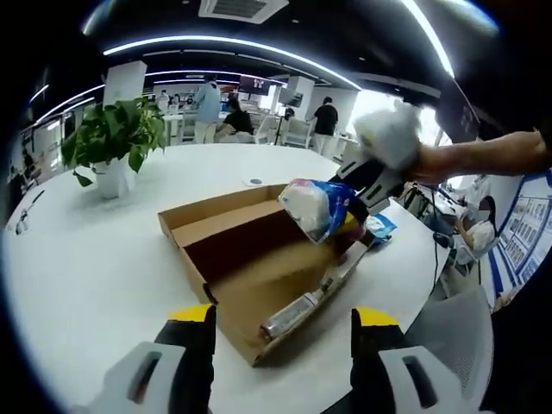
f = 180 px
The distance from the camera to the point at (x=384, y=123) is 0.16 meters.
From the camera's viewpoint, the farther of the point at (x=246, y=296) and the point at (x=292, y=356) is the point at (x=246, y=296).
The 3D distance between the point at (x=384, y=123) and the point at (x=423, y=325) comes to 0.38 meters.
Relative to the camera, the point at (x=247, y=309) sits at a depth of 0.24 meters.
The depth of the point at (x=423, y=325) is 0.25 meters.
